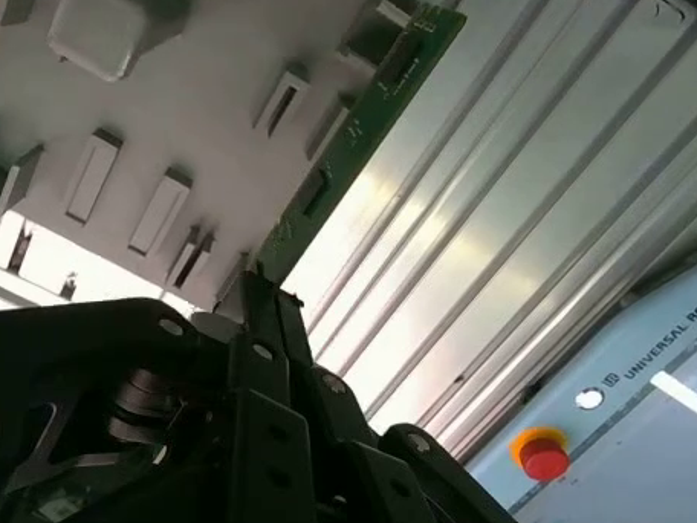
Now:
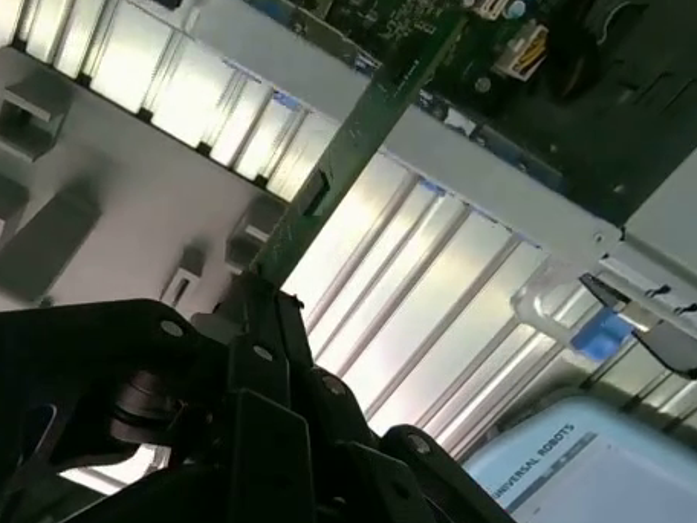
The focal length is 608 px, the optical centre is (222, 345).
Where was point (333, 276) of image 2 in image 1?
[457, 98]
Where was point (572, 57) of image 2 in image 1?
out of view
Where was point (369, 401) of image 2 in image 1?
[482, 266]
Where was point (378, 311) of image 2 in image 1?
[505, 146]
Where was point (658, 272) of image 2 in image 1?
out of view
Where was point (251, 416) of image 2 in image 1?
on the gripper
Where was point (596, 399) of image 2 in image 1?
out of view
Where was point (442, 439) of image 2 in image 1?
[562, 315]
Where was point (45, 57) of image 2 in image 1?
out of view
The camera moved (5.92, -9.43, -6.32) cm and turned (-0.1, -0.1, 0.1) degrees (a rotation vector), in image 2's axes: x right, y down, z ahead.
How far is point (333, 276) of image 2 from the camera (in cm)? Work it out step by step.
Match in image 1: (457, 98)
Lens distortion: small
Without the rotation = (457, 98) rotated by (0.1, 0.1, -0.1) degrees = (458, 96)
Parallax in y = 96 - 276 = -180 px
Pixels from centre = 96 - 345 = -249 px
Depth = (focal length * move down - pixels from centre * move ahead) / parallax = (608 * (-9.43) - (-249) * (-6.32)) / (-180) = (-5733.44 - 1573.68) / (-180) = -7307.12 / (-180) = 40.6 cm
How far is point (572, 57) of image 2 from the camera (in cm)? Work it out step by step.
Match in image 1: out of view, so can't triangulate
Depth by eye ~ 25.8 cm
